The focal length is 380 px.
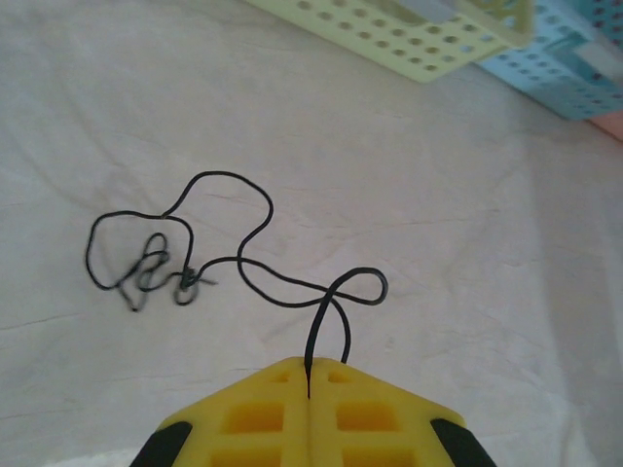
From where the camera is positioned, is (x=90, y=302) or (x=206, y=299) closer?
(x=90, y=302)

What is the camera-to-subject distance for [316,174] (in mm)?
246

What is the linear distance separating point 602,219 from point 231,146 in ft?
1.358

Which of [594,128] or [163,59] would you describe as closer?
[163,59]

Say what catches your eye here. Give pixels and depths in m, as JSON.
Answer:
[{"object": "pale table", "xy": [467, 195], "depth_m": 0.312}]

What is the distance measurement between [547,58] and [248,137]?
0.248 metres

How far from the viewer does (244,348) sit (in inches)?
8.50

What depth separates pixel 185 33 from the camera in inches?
8.37

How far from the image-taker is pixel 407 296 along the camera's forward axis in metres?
0.274

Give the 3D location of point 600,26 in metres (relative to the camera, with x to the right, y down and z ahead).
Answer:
(0.303, -0.214, 0.391)

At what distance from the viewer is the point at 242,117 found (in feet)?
0.739

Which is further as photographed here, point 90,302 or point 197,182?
point 197,182

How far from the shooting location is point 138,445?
0.614 feet

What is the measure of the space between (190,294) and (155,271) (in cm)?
2.2

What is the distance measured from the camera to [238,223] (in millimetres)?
220

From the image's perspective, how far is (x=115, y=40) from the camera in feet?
0.641

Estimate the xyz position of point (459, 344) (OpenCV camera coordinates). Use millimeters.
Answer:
(120, 86, 296)

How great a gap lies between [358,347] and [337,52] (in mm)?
201
